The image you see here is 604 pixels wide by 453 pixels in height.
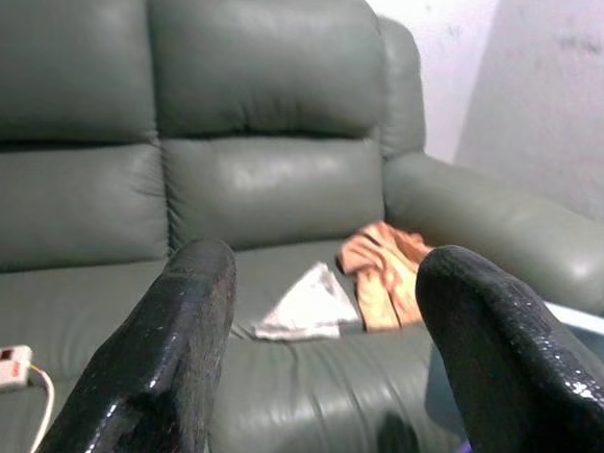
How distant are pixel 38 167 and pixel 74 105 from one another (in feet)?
0.481

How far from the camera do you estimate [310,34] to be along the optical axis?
0.927m

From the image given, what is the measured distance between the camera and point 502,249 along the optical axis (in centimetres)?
82.6

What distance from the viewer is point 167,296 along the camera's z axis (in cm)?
7.0

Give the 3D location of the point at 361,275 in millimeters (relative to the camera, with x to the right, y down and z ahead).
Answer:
(118, 96, 835)

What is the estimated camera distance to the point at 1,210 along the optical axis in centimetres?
82.7

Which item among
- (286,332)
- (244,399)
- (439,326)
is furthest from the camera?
(286,332)

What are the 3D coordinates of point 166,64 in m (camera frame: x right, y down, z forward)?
(-0.282, -0.337, 0.869)

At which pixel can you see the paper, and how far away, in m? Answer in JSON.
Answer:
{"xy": [306, 305], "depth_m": 0.764}

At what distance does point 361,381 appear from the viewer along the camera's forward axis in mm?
601

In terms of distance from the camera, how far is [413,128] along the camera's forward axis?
44.64 inches

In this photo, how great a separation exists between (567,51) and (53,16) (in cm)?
128.3

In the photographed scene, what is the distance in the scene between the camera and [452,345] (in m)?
0.086

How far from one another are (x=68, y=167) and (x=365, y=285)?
650 mm

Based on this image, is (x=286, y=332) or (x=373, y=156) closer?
(x=286, y=332)

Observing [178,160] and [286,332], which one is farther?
[178,160]

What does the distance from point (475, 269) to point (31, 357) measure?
0.706 m

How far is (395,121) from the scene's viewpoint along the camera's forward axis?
1103 millimetres
